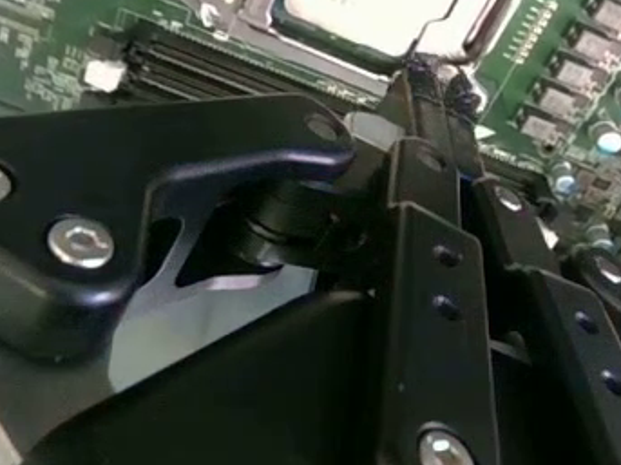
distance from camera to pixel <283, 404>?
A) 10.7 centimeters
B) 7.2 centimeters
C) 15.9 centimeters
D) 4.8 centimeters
B
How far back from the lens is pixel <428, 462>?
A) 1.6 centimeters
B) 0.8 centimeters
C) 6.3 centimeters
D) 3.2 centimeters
C
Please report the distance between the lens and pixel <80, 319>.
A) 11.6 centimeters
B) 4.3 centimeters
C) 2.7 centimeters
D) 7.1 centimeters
D
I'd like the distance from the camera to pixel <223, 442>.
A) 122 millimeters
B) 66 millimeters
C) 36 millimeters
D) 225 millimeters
B
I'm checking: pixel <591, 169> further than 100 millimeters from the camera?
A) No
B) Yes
B
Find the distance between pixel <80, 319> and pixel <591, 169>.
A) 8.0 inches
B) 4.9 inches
A
